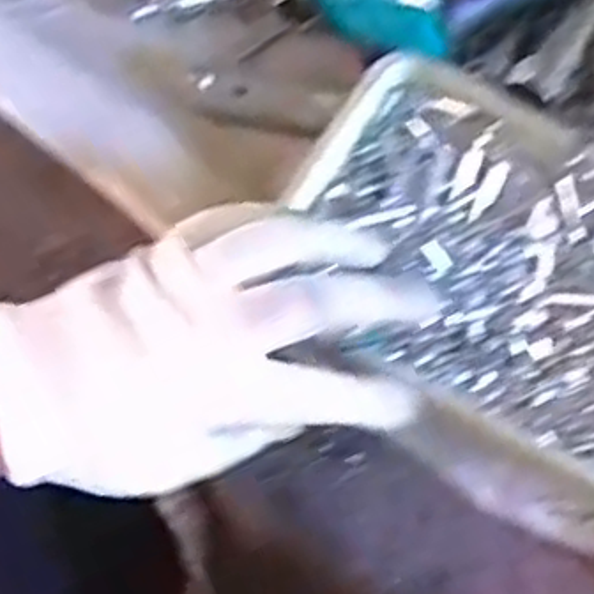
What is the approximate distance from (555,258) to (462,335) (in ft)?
0.165

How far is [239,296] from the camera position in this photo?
1.200 feet

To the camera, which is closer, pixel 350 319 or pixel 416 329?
pixel 350 319

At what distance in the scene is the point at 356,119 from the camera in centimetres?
45.3

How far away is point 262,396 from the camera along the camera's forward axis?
1.207ft

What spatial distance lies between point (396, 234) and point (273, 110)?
0.309 feet

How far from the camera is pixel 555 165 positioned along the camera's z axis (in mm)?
436

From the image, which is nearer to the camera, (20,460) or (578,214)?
(20,460)

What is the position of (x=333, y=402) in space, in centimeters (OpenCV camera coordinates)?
(1.3, 3.7, 37.4)

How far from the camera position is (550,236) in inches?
16.80

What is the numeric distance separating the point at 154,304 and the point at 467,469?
0.140 m

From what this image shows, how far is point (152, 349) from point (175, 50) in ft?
0.646

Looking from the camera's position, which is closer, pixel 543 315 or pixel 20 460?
pixel 20 460

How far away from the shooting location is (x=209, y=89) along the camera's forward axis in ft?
1.581

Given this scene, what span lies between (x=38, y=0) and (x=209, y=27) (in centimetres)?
8.5

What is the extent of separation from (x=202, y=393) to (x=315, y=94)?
17.6cm

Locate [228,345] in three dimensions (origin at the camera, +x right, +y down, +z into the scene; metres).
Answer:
(-0.023, 0.017, 0.363)

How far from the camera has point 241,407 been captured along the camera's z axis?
14.46 inches

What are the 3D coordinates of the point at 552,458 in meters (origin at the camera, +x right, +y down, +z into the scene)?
(0.093, 0.059, 0.378)

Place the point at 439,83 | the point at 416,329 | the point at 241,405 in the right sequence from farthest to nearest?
the point at 439,83 > the point at 416,329 > the point at 241,405

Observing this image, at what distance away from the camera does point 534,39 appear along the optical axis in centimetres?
45.9

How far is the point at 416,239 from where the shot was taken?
1.395ft

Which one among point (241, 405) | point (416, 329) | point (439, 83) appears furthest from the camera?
point (439, 83)
